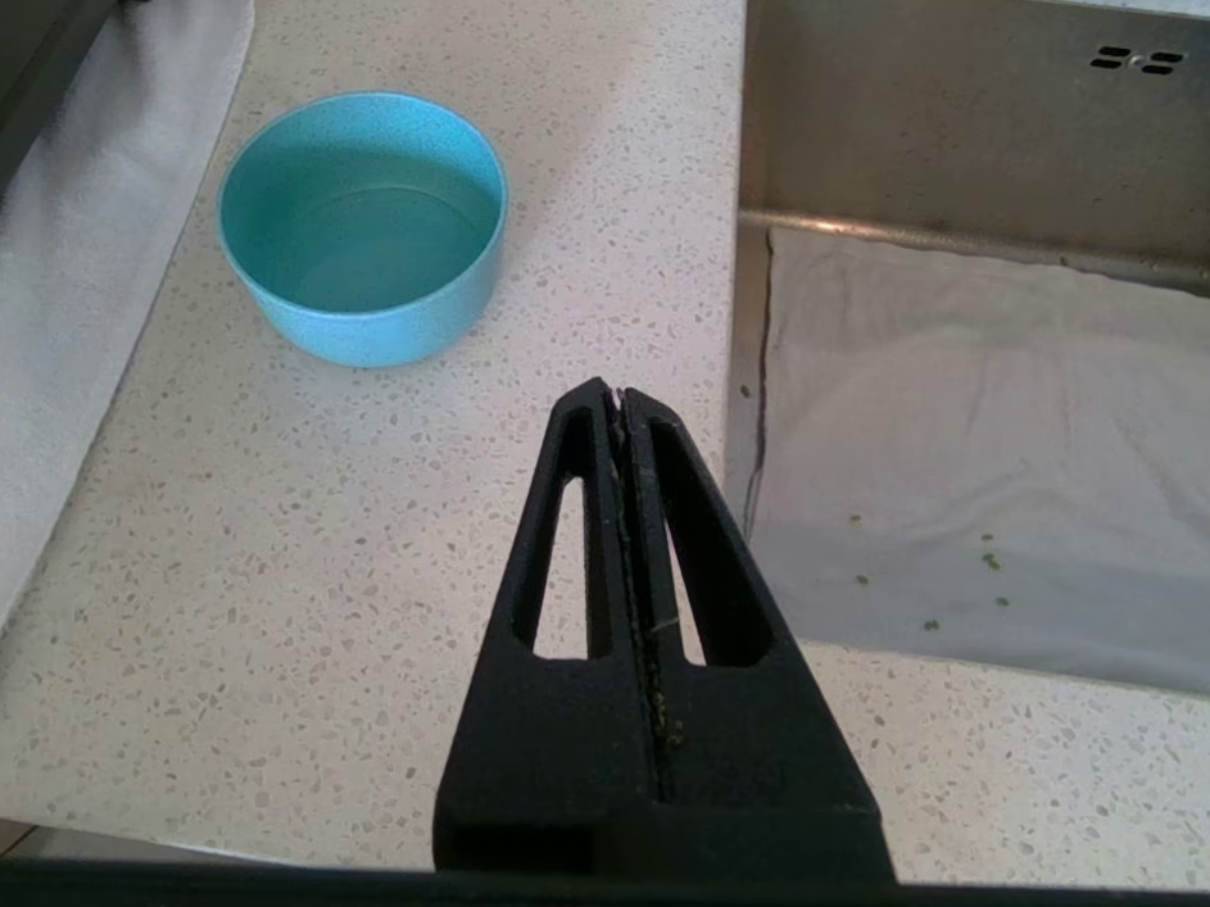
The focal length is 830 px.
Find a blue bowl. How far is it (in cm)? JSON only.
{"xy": [359, 228], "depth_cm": 35.5}
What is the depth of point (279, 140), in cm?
32.0
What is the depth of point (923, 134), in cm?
54.6
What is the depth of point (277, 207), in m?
0.34
